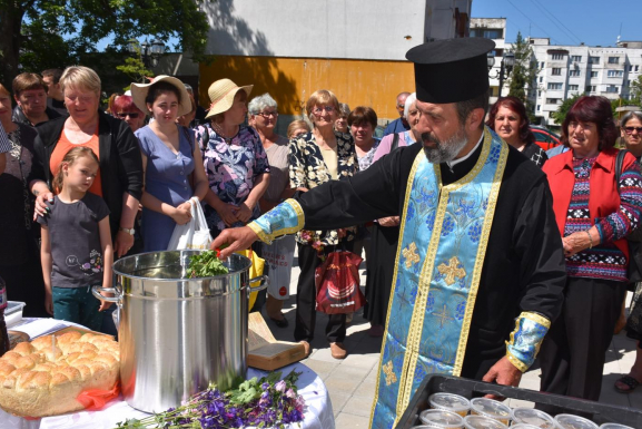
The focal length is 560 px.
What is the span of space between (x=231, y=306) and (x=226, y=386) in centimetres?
27

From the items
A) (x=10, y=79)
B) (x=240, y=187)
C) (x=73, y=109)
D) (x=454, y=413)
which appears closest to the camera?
(x=454, y=413)

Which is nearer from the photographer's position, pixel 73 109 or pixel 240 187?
pixel 73 109

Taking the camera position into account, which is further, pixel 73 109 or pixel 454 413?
pixel 73 109

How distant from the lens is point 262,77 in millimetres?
21273

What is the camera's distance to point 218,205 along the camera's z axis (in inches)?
177

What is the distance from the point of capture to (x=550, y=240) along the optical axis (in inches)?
84.0

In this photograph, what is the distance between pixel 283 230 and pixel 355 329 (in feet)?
10.9

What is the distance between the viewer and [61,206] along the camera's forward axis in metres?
3.38

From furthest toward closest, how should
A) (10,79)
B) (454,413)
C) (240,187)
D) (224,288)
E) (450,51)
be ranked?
(10,79) → (240,187) → (450,51) → (224,288) → (454,413)

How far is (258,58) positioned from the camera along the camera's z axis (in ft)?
69.5

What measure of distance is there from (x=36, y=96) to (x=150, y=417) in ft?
12.7

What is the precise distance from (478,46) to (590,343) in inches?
81.7

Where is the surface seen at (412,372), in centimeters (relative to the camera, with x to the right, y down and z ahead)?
(38, 67, 236)

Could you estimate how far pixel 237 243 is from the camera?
2171 millimetres

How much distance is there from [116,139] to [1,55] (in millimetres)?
15946

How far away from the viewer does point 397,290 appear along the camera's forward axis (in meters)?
2.47

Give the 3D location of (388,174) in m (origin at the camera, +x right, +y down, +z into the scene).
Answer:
(0.31, -0.18, 2.56)

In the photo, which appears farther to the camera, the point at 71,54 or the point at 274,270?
the point at 71,54

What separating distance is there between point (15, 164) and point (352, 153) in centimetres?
260

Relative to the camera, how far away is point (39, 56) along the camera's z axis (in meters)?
18.1

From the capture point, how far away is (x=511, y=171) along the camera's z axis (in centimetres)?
225

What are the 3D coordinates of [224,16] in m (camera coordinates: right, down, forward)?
(-3.70, -7.57, 21.38)
